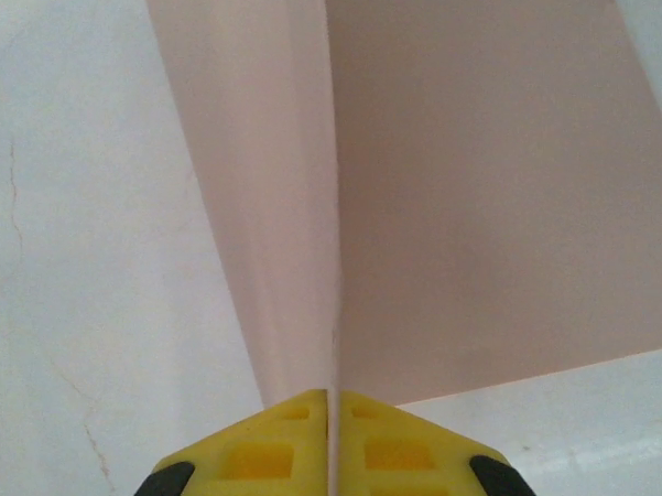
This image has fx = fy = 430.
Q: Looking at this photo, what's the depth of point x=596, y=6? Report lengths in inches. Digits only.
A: 8.4
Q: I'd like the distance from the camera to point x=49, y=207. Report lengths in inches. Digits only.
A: 14.0
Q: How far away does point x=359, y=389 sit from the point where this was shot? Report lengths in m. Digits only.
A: 0.260
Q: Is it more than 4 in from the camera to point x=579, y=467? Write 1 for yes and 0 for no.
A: 1
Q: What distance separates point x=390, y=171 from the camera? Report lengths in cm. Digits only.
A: 25.2
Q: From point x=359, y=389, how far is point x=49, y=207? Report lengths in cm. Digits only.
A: 29.6
